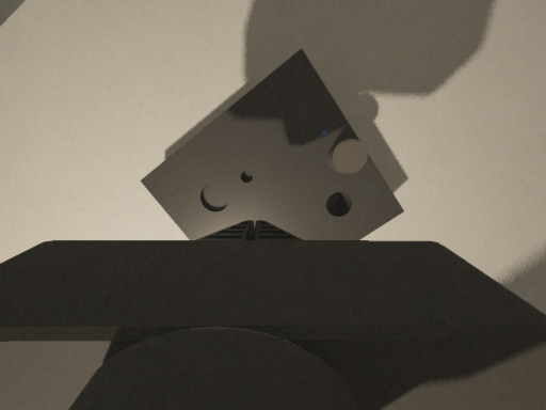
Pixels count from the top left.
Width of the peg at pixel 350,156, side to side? Roughly 0.030 metres.
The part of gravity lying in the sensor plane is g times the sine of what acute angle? Roughly 11 deg.
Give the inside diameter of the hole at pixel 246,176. Roughly 0.012 metres.
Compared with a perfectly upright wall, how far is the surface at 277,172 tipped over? Roughly 90 deg.
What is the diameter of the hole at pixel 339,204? Roughly 0.025 metres.
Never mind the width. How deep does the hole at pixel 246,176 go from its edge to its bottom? Roughly 0.009 metres.
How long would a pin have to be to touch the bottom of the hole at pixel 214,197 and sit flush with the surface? Roughly 0.006 metres.
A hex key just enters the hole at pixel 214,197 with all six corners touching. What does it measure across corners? Roughly 0.030 metres.
